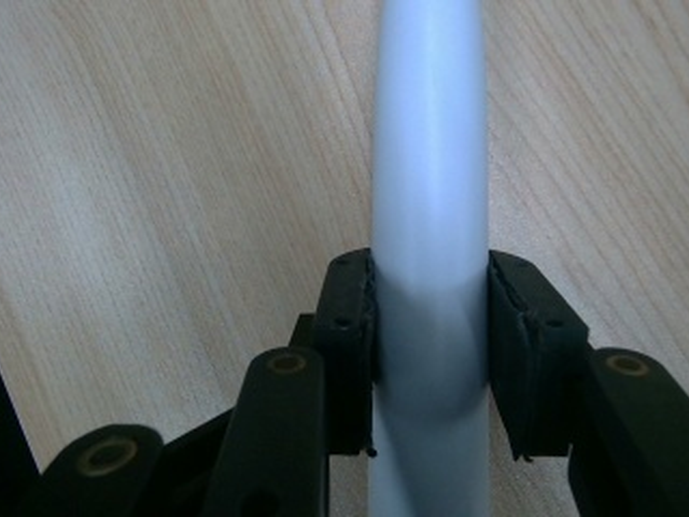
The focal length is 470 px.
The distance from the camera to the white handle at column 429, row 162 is 0.084 m.
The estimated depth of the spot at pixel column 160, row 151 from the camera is 0.123 m.
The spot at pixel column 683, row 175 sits 0.103 m from the camera.
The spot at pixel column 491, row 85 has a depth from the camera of 0.110 m.
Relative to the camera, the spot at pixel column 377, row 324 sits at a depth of 0.090 m.
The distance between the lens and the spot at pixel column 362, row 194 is 0.115 m.
